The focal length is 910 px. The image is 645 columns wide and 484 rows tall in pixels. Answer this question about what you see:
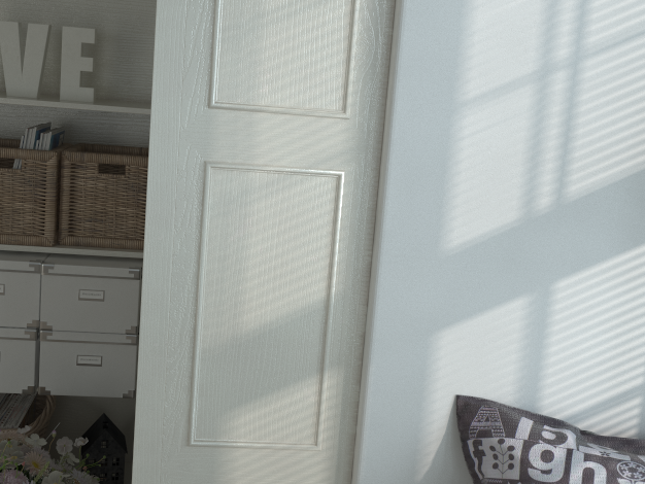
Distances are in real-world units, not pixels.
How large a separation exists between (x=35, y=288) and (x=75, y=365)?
0.24m

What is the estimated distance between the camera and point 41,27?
2544 mm

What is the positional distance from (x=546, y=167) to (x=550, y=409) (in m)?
0.45

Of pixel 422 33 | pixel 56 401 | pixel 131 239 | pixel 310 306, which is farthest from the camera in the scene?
pixel 56 401

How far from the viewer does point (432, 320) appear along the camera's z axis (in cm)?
162

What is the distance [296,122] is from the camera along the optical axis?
1.57 metres

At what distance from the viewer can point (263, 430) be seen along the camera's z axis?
1671 millimetres

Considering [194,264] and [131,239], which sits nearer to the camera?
[194,264]

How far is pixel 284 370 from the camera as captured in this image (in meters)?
1.65

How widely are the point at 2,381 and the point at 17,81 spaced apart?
33.0 inches

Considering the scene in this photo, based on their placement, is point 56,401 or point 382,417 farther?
point 56,401

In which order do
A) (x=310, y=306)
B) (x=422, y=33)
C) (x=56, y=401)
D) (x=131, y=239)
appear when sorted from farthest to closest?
(x=56, y=401) > (x=131, y=239) > (x=310, y=306) > (x=422, y=33)

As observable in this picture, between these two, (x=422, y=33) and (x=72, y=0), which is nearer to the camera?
(x=422, y=33)

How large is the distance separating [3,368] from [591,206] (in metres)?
1.71

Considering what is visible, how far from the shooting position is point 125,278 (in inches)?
99.7

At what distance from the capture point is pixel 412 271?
5.25 ft

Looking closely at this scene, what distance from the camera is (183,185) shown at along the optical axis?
61.7 inches

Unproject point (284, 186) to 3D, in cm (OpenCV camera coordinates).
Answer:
(-7, -10, 159)

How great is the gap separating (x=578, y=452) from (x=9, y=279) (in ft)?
5.32

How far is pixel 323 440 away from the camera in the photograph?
1.68m

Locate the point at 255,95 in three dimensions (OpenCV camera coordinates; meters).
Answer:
(-0.11, -0.25, 1.55)

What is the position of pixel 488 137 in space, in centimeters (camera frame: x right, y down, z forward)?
(29, -18, 157)

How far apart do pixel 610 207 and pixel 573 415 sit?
1.28ft
